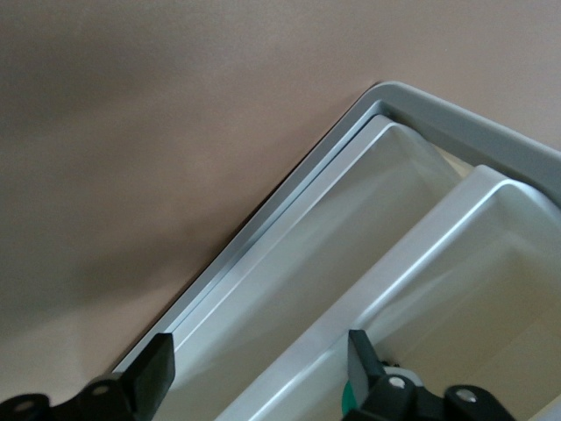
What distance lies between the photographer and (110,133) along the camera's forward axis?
139mm

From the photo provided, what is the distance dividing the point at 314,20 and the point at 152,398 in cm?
16.9

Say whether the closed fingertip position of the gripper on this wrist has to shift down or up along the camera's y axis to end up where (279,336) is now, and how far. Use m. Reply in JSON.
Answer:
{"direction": "down", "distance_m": 0.026}

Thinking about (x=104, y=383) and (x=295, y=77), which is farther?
(x=295, y=77)

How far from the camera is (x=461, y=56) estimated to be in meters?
0.20

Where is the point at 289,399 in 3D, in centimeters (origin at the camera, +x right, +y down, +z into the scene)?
(0.3, 8.0, 14.6)

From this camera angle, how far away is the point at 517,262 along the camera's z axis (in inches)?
6.02

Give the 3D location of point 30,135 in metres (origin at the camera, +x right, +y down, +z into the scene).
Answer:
(-0.095, -0.030, 0.126)

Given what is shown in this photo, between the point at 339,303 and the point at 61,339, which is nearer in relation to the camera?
the point at 339,303

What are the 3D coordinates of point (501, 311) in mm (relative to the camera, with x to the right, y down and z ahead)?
(112, 50, 173)

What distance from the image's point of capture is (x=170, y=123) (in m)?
0.15

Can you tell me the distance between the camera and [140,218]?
0.17 m

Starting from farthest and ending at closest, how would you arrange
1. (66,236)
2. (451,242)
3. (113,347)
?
(113,347)
(66,236)
(451,242)

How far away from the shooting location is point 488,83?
228 millimetres

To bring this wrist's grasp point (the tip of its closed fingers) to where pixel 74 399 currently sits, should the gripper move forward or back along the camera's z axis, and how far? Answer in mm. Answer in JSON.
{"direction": "back", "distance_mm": 54}

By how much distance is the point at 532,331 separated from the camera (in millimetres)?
177

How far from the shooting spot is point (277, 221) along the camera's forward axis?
19.2 centimetres

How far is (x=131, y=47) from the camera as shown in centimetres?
12.4

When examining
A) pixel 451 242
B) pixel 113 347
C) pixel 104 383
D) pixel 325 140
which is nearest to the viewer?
pixel 104 383

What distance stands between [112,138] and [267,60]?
0.07 metres

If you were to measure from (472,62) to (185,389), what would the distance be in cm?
28.9

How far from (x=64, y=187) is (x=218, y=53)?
8.6cm

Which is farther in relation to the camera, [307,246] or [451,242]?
[307,246]

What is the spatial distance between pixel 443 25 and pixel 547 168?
0.347ft

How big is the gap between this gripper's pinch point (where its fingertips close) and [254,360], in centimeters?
9.9

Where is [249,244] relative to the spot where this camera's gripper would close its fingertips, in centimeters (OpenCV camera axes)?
(-0.9, -4.5, 3.2)

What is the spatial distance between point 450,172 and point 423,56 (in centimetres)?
6.9
